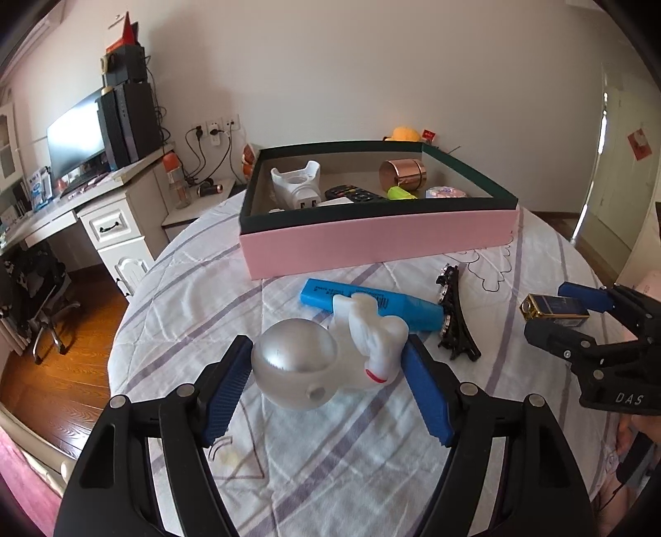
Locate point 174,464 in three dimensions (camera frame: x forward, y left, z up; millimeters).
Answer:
(40, 36, -47)

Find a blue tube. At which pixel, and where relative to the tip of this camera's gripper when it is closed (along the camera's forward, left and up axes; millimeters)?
(407,311), offset (32, -56, 8)

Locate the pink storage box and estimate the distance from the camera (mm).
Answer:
(372,244), 212 mm

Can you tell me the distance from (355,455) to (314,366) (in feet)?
0.217

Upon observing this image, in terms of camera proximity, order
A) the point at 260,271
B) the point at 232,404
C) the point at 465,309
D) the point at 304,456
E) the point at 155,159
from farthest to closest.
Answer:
1. the point at 155,159
2. the point at 260,271
3. the point at 465,309
4. the point at 304,456
5. the point at 232,404

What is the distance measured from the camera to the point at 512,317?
164 mm

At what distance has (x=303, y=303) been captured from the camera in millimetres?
190

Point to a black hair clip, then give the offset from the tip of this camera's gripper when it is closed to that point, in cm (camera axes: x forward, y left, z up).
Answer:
[455,318], offset (2.9, -9.2, 0.2)

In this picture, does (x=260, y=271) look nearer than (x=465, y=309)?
No

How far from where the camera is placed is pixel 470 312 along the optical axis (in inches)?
6.86

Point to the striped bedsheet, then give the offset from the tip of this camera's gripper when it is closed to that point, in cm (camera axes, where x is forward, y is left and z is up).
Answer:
(331,475), offset (-3.4, -0.4, -6.7)

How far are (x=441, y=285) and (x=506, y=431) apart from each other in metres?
0.156

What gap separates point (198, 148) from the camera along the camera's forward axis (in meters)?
1.083

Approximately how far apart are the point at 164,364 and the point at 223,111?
1.273 m

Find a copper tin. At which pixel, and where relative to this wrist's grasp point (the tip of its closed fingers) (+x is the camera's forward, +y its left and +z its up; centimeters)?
(403, 176), offset (17.2, -10.2, 15.8)

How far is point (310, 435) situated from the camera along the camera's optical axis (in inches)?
4.54

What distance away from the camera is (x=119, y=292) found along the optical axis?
4.023ft

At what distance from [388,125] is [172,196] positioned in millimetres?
1155

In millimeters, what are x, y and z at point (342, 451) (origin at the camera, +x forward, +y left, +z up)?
(107, -9, -92)

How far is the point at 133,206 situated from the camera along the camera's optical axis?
719mm

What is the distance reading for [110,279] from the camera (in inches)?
51.65

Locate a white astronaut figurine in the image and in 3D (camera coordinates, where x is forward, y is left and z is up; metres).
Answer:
(326,364), at (0.089, -0.001, -0.034)

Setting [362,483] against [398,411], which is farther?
[398,411]
